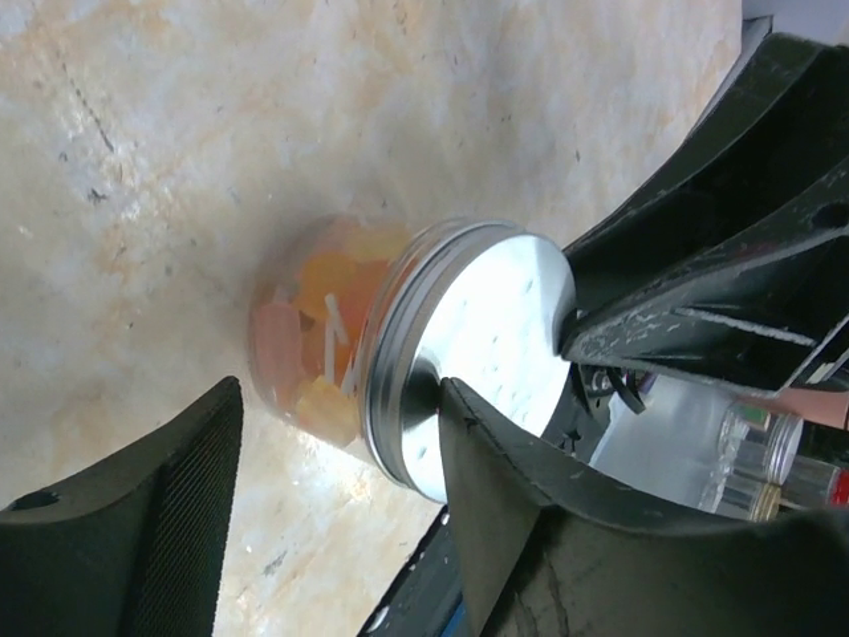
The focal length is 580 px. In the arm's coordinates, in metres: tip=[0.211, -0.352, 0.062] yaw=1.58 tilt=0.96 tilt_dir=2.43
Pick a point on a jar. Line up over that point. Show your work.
Jar: pixel (391, 311)
Spot straight below the gripper: (341, 393)
Gap right in the picture ≈ 0.007 m
Gap up in the picture ≈ 0.022 m
Picture right, in the arm's axes = (cos(yaw), sin(yaw)) = (cos(1.58), sin(1.58)) = (-0.009, 1.000)
Picture up, in the arm's axes = (-sin(yaw), cos(yaw)) = (-1.000, -0.009)
Move = gap right · picture right + gap up · picture up = 0.007 · (-0.009, 1.000) + 0.022 · (-1.000, -0.009) = (-0.022, 0.007) m
Goal = tip + move = (0.211, -0.352) + (-0.022, 0.007) = (0.189, -0.345) m
Length of the move = √((-0.022)² + 0.007²) = 0.023 m
Lined up already (within 0.02 m)? 0.023 ≥ 0.02, so no
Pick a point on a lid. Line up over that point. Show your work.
Lid: pixel (482, 304)
Spot straight below the gripper: (341, 393)
Gap right in the picture ≈ 0.034 m
Gap up in the picture ≈ 0.022 m
Picture right, in the arm's axes = (cos(yaw), sin(yaw)) = (cos(1.58), sin(1.58)) = (-0.009, 1.000)
Picture up, in the arm's axes = (-sin(yaw), cos(yaw)) = (-1.000, -0.009)
Move = gap right · picture right + gap up · picture up = 0.034 · (-0.009, 1.000) + 0.022 · (-1.000, -0.009) = (-0.022, 0.034) m
Goal = tip + move = (0.211, -0.352) + (-0.022, 0.034) = (0.189, -0.318) m
Length of the move = √((-0.022)² + 0.034²) = 0.040 m
Lined up already (within 0.02 m)? 0.040 ≥ 0.02, so no
